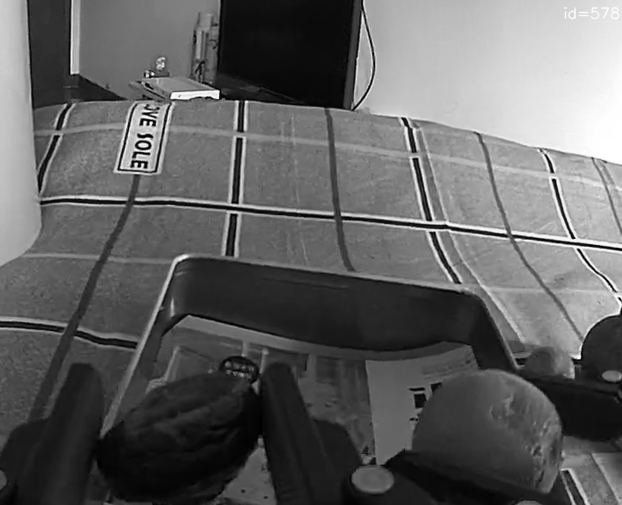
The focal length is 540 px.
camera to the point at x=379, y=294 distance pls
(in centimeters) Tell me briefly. 25.5 cm from the camera.
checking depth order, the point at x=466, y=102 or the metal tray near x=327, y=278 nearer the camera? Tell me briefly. Going with the metal tray near x=327, y=278.
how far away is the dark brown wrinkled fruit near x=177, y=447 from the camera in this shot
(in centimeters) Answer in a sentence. The depth is 9.6 cm.
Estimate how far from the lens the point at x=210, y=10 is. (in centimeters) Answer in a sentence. The camera is 243.5 cm from the point at x=210, y=10.
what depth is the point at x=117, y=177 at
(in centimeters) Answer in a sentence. The point at x=117, y=177 sits about 39.3 cm away.
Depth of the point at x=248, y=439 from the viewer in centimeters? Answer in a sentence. It's about 10.7 cm away.
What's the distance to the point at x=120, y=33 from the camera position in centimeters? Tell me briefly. About 329.7 cm.
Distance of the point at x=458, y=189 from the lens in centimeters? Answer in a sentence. It's 46.0 cm away.
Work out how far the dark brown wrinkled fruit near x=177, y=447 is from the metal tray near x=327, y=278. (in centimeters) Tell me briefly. Around 16.0 cm, point to point.
